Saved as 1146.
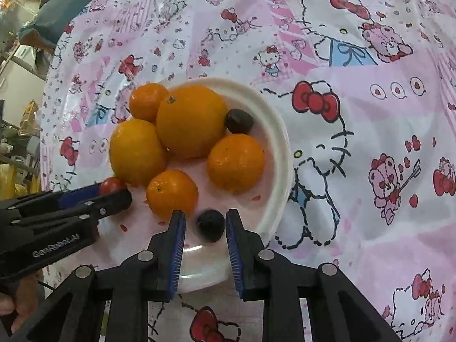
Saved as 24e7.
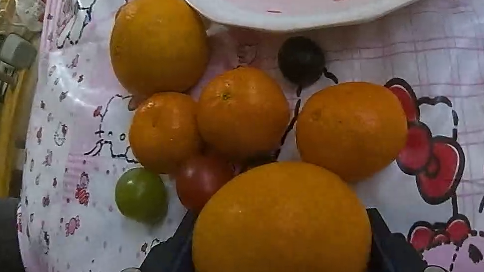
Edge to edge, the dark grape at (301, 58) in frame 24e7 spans 3 cm.
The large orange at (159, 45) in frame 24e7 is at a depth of 14 cm.
